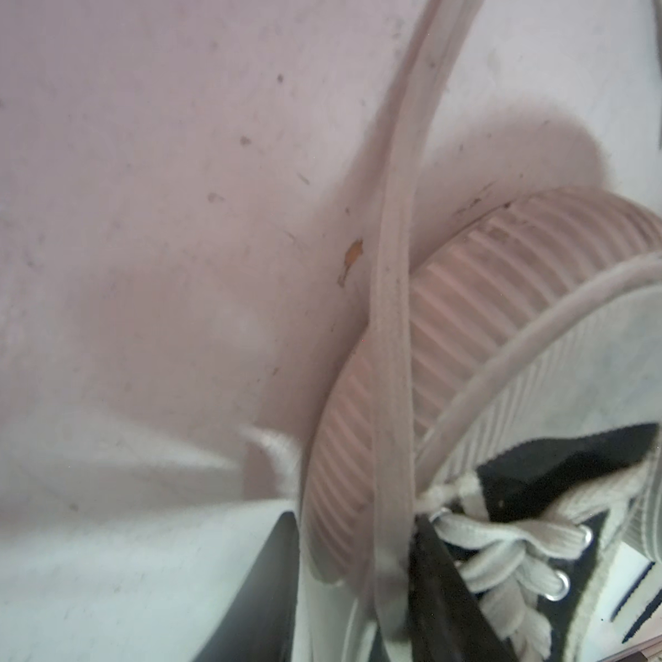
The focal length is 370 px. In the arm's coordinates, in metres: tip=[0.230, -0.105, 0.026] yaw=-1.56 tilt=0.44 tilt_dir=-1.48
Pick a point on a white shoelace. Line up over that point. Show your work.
White shoelace: at (509, 571)
Where the gripper would land: (346, 535)
Error right in the picture ≈ 0.038 m
Error up in the picture ≈ -0.010 m
Picture right, in the arm's axes = (cos(yaw), sin(yaw)) = (cos(-1.56), sin(-1.56)) = (0.011, -1.000)
Picture up, in the arm's axes = (-sin(yaw), cos(yaw)) = (1.000, 0.011)
Move = error right × picture right + error up × picture up = 0.038 × (0.011, -1.000) + (-0.010) × (1.000, 0.011) = (-0.010, -0.038) m
Target = tip + move = (0.230, -0.105) + (-0.010, -0.038) = (0.220, -0.143) m
Length of the move = √((-0.010)² + (-0.038)²) = 0.039 m
Already lined up (within 0.02 m)? 0.039 ≥ 0.02, so no
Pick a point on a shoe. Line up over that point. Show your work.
Shoe: at (553, 309)
Where the gripper would land: (346, 535)
Error right in the picture ≈ 0.037 m
Error up in the picture ≈ 0.059 m
Picture right, in the arm's axes = (cos(yaw), sin(yaw)) = (cos(-1.56), sin(-1.56)) = (0.011, -1.000)
Picture up, in the arm's axes = (-sin(yaw), cos(yaw)) = (1.000, 0.011)
Move = error right × picture right + error up × picture up = 0.037 × (0.011, -1.000) + 0.059 × (1.000, 0.011) = (0.059, -0.036) m
Target = tip + move = (0.230, -0.105) + (0.059, -0.036) = (0.289, -0.141) m
Length of the move = √(0.059² + (-0.036)²) = 0.069 m
Already lined up (within 0.02 m)? 0.069 ≥ 0.02, so no
